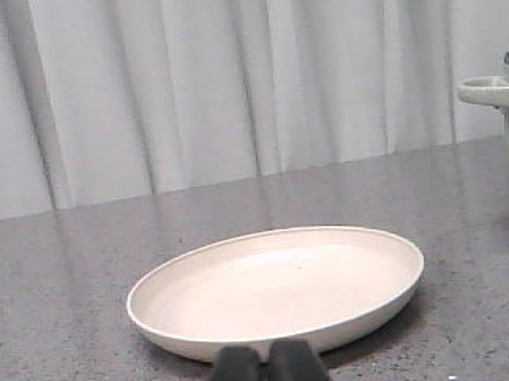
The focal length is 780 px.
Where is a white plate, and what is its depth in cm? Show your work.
Location: (326, 286)
Edges: (127, 308), (417, 277)
Apparent size = √((417 − 127)² + (308 − 277)²) = 292 px
Actual size ≈ 18.9 cm
Distance = focal length × actual size / apparent size = 780 × 18.9 / 292 = 50.5 cm
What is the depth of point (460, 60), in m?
0.937
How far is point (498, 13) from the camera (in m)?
0.921
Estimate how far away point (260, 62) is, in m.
0.937
